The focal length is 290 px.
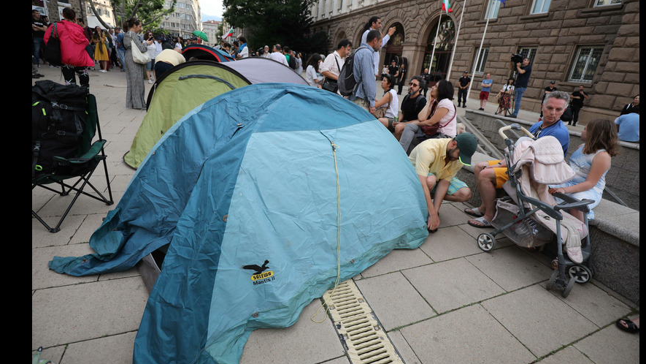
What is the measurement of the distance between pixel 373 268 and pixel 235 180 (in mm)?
1499

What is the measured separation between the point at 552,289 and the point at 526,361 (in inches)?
40.3

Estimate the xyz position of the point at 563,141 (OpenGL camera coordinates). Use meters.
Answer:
(2.72, 0.46, -3.11)

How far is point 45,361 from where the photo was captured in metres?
1.64

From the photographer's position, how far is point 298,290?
2.10 meters

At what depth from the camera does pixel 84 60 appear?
6411 millimetres

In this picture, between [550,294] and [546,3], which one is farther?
[546,3]

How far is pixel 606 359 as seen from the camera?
192cm

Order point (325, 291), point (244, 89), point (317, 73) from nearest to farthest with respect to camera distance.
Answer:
point (325, 291), point (244, 89), point (317, 73)

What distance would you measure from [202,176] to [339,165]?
106 centimetres

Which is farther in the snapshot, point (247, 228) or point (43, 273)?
point (43, 273)

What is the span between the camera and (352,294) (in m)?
2.34

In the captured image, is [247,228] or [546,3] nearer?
[247,228]

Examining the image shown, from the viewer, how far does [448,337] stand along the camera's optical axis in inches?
79.3

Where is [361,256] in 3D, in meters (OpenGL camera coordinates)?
(0.34, -0.65, -2.54)

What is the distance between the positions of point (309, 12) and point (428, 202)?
3404 centimetres

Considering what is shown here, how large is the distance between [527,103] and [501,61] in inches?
95.5

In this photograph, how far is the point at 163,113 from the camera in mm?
4492

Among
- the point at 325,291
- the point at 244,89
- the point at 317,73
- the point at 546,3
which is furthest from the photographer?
the point at 546,3

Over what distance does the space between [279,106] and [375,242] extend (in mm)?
1462

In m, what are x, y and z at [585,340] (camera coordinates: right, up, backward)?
(1.92, -1.16, -2.05)

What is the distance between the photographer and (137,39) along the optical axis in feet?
23.0

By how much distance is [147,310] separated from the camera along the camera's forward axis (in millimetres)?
1784
